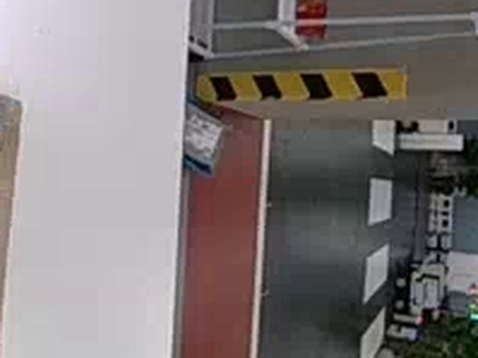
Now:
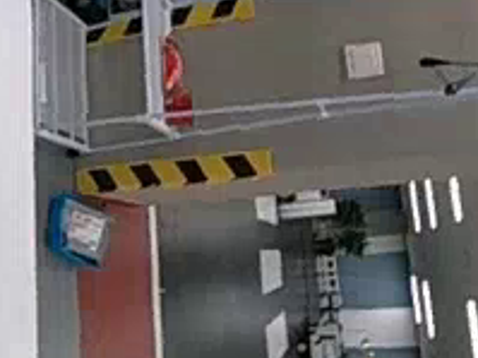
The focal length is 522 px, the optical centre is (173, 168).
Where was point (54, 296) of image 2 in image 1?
hidden
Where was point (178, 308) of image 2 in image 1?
[281, 225]
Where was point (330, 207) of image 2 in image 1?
[456, 142]
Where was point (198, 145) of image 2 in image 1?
[327, 58]
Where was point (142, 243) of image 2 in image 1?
[254, 157]
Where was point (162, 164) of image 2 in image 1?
[286, 76]
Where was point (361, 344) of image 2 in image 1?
[467, 289]
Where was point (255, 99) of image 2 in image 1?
[398, 11]
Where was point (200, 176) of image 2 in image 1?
[325, 92]
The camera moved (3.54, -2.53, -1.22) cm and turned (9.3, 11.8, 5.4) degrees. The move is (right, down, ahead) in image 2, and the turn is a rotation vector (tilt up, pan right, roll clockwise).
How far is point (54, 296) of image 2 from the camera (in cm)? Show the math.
Match in image 1: hidden, so can't triangulate
Depth by eye ≈ 191.8 cm
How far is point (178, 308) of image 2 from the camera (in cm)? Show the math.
Match in image 1: (281, 225)
Lens distortion: small
Without the rotation = (281, 225) rotated by (-9.3, -11.8, -5.4) degrees = (182, 305)
Parallax in x = 182 − 178 = 4 px, too small to triangulate
Depth by eye ≈ 333.4 cm
